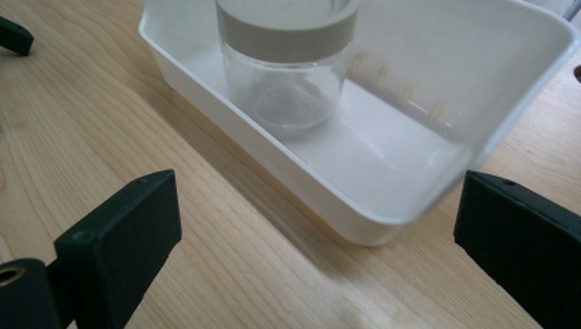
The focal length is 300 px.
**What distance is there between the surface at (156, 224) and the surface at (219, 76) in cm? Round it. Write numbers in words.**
twenty centimetres

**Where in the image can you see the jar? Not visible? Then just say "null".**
(288, 82)

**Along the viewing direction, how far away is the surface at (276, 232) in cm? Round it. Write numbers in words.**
eighteen centimetres

